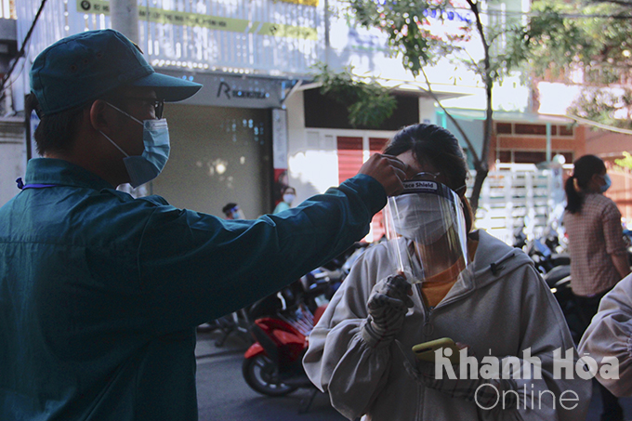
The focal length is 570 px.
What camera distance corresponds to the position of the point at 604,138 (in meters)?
18.2

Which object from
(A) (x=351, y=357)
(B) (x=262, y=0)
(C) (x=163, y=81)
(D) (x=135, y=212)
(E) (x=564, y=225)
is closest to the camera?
(D) (x=135, y=212)

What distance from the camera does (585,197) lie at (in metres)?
4.52

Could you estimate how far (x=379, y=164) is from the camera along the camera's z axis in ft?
4.37

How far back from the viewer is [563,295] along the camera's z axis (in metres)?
5.86

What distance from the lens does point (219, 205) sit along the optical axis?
10633 mm

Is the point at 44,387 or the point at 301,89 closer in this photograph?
the point at 44,387

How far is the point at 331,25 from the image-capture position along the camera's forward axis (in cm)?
1012

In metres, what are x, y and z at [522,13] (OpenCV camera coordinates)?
(2.49, -2.37, 6.82)

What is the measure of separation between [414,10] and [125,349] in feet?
14.6

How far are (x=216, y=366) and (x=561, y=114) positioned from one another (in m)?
11.8

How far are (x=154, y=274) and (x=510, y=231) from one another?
1392 cm

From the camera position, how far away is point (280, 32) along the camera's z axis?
30.6ft

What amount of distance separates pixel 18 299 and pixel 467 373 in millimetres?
1194

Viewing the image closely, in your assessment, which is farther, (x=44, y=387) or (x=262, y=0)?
(x=262, y=0)

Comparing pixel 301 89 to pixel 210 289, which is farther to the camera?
pixel 301 89

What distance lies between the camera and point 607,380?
2.36 m

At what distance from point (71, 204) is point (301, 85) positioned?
9.13 metres

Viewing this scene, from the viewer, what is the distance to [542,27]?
17.6ft

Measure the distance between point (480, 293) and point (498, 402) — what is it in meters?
0.33

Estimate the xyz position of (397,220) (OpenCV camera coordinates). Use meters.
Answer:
(0.25, 0.03, 1.73)

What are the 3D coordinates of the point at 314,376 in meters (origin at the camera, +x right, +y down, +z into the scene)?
(0.00, 0.58, 1.98)

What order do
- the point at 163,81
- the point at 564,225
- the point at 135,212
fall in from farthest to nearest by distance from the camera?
the point at 564,225 → the point at 163,81 → the point at 135,212
